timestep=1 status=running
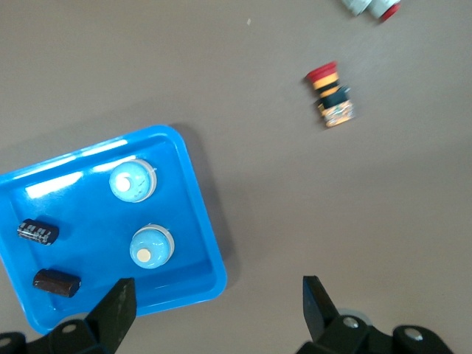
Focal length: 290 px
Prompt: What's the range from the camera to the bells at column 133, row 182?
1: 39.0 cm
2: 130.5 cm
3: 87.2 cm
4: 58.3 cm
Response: 1

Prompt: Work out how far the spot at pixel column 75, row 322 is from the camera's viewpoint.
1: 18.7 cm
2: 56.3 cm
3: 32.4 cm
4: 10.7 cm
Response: 4

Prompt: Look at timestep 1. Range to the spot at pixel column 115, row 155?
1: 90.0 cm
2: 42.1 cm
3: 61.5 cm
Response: 2

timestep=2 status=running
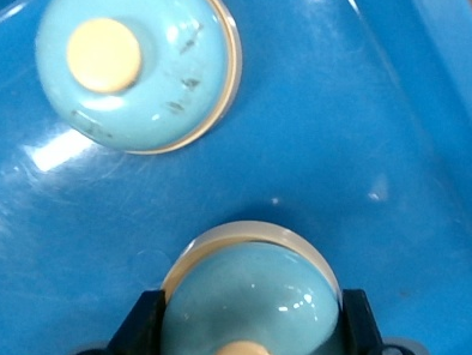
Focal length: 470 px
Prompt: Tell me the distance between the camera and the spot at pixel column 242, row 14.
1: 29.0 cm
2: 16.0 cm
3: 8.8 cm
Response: 2

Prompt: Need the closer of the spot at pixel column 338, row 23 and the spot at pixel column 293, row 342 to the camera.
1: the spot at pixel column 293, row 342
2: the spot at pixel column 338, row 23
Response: 1

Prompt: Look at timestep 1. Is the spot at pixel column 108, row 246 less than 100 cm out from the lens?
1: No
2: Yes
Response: 2

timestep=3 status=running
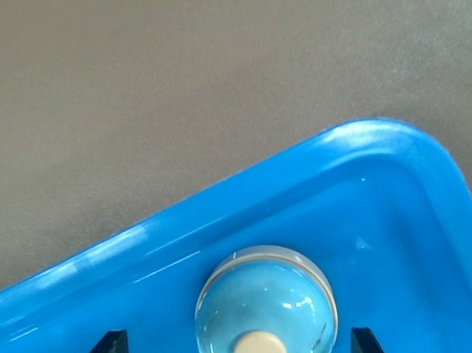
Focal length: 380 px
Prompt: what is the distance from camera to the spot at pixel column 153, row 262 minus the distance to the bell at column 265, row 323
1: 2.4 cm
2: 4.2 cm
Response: 2

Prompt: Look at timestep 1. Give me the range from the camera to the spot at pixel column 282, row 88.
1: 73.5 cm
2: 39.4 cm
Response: 2

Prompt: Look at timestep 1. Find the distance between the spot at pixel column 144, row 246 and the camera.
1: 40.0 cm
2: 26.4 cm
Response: 1

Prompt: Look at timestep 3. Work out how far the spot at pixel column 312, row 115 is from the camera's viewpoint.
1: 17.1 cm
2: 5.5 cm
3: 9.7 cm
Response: 1

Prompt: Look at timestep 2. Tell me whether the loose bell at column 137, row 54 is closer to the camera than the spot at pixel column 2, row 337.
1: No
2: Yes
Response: 2

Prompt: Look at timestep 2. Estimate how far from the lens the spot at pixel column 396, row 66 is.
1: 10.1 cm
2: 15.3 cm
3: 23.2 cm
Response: 2

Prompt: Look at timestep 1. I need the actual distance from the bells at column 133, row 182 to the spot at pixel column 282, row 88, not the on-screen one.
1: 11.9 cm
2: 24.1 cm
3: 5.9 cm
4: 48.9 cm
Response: 2

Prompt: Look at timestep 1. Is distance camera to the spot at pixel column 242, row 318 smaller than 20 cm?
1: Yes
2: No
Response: 2

